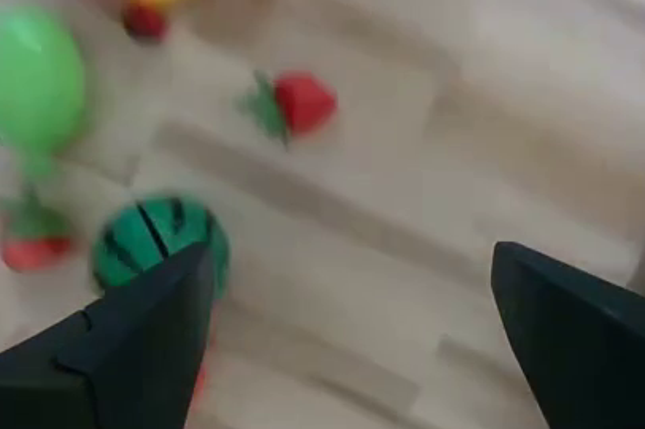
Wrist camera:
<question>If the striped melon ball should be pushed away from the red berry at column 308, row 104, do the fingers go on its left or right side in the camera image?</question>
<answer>Right</answer>
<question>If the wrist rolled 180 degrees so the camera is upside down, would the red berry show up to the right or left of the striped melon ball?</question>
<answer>Left</answer>
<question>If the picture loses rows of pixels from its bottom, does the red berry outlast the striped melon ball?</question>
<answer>Yes</answer>
